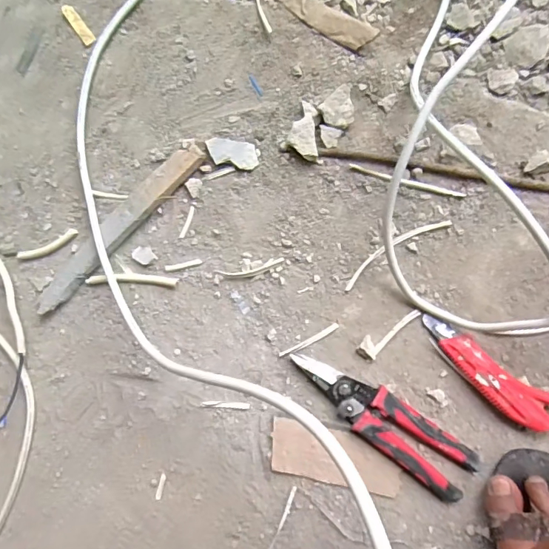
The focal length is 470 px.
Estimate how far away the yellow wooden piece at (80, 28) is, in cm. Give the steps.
Edges: (63, 5), (91, 44)
Physical size across the line of sight ≈ 6.1 cm
Size in pixels = √((91 - 63)² + (44 - 5)²) = 48 px
Distance from the camera = focal length × physical size / size in pixels = 470 × 6.1 / 48 = 59.7 cm
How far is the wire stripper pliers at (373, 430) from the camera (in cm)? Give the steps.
Edges: (295, 365), (458, 488)
Physical size across the line of sight ≈ 21.4 cm
Size in pixels = √((458 - 295)² + (488 - 365)²) = 204 px
Distance from the camera = focal length × physical size / size in pixels = 470 × 21.4 / 204 = 49.3 cm
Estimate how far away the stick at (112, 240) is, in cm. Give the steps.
Edges: (198, 146), (37, 308)
Physical size across the line of sight ≈ 26.7 cm
Size in pixels = √((198 - 37)² + (308 - 146)²) = 228 px
Distance from the camera = focal length × physical size / size in pixels = 470 × 26.7 / 228 = 55.0 cm
